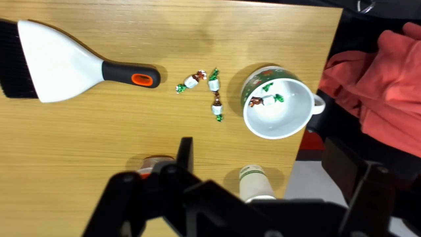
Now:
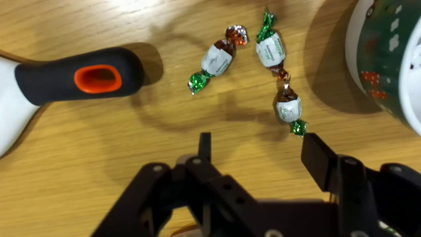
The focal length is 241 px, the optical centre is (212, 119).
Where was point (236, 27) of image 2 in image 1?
[202, 71]
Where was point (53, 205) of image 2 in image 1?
[84, 129]
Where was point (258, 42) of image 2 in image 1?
[209, 80]
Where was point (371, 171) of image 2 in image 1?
on the gripper
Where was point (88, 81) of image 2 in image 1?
[137, 79]
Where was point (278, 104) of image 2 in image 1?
[212, 106]
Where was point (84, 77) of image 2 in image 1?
[136, 77]
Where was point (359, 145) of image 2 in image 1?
[244, 132]
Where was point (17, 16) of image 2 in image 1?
[108, 40]
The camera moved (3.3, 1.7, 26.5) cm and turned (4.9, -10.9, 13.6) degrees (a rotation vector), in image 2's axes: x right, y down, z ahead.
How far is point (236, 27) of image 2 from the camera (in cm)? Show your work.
Same point in image 1: (202, 71)
Lens distortion: small
With the camera's turn undone = (202, 71) rotated by (-4.9, 10.9, -13.6) degrees = (239, 90)
Shift in y = 90 - 27 = 63 px
Pixels from centre = 90 - 119 = -29 px
Depth = (focal length · move down - pixels from centre · move ahead) / shift = (241 · 1.7 - (-29) · 26.5) / 63 = (409.7 - (-768.5)) / 63 = 1178.2 / 63 = 18.7 cm
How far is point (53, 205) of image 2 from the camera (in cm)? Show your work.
Same point in image 1: (84, 129)
Lens distortion: small
With the camera's turn undone = (84, 129) rotated by (-4.9, 10.9, -13.6) degrees = (144, 171)
Shift in x = 144 - 53 = 91 px
Pixels from centre = 144 - 212 = -68 px
Depth = (focal length · move right - pixels from centre · move ahead) / shift = (241 · 3.3 - (-68) · 26.5) / 91 = (795.3 - (-1802)) / 91 = 2597.3 / 91 = 28.5 cm
